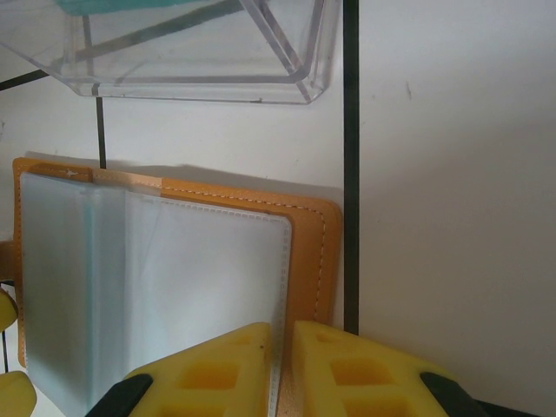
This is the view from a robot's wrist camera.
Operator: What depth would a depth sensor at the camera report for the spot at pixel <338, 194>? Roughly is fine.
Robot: The camera is 86 mm from the spot at pixel <338, 194>.
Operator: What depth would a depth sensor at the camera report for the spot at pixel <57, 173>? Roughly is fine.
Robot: Approximately 142 mm.
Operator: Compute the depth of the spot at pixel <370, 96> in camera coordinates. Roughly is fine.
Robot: It's roughly 80 mm from the lens.
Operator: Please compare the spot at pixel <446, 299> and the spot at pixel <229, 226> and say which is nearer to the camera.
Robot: The spot at pixel <446, 299> is nearer.
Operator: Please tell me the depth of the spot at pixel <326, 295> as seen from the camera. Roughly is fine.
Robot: 87 mm.
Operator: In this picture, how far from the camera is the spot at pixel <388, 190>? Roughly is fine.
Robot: The depth is 80 mm.
